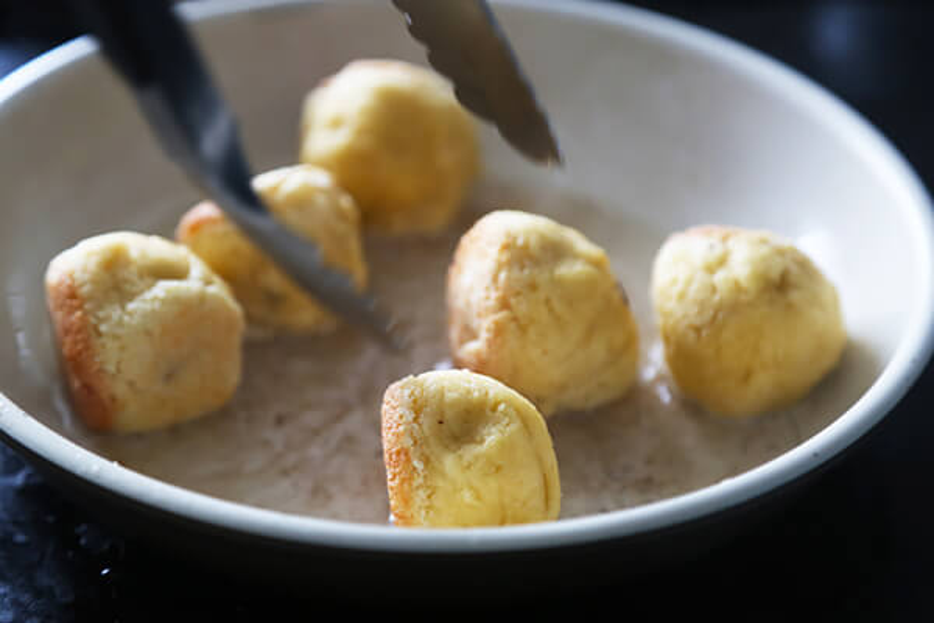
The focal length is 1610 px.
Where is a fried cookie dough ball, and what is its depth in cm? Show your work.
Location: (540, 312)
Endpoints: (466, 234), (618, 396)
Size in pixels = √((618 - 466)² + (396 - 234)²) = 222 px
Real size ≈ 4.8 cm
Distance from the camera = focal length × real size / size in pixels = 1610 × 4.8 / 222 = 34.8 cm
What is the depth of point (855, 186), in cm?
39.7
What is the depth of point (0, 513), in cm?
33.1
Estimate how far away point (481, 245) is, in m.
0.352
